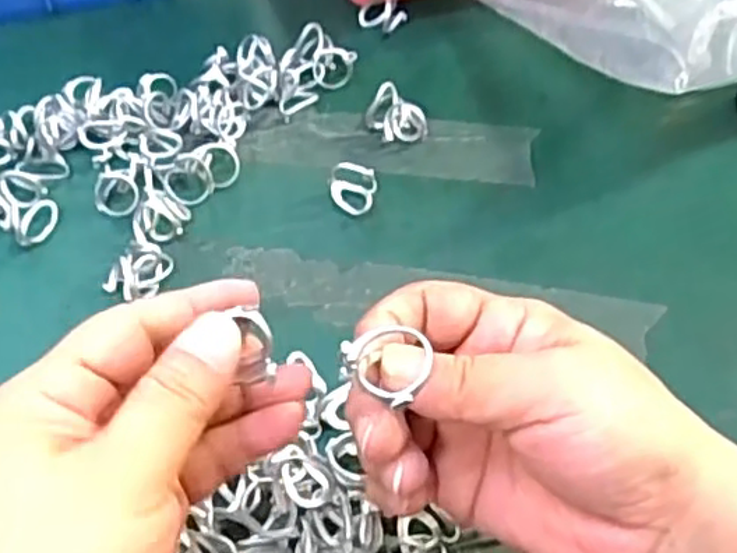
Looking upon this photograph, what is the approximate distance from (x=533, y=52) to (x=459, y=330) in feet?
0.918

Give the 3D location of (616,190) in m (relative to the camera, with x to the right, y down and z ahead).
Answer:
(0.128, -0.044, 0.432)

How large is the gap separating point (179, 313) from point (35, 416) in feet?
0.161

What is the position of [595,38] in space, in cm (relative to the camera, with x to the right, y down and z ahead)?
(12.6, -13.2, 46.4)

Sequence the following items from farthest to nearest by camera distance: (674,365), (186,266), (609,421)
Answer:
(186,266), (674,365), (609,421)

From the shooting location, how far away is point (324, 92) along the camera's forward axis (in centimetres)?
48.5

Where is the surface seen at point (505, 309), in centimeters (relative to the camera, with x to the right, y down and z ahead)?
(4.4, 1.1, 27.1)

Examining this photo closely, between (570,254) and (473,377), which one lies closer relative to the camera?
(473,377)

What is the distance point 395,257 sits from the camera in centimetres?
41.1

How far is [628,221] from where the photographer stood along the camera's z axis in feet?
1.377

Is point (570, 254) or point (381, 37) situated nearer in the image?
point (570, 254)

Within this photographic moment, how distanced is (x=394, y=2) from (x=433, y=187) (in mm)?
146

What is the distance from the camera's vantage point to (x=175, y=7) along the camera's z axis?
21.40 inches

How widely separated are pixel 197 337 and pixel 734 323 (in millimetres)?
264

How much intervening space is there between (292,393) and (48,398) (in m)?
0.072

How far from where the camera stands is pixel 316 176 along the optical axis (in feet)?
1.458

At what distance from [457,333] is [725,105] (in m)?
0.287

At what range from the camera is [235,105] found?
18.51 inches

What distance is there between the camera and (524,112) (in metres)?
0.468

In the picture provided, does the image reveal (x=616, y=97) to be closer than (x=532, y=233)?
No

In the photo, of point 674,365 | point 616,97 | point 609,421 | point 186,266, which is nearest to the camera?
point 609,421

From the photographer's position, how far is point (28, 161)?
0.447 m

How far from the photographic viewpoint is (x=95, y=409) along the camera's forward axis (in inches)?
8.84
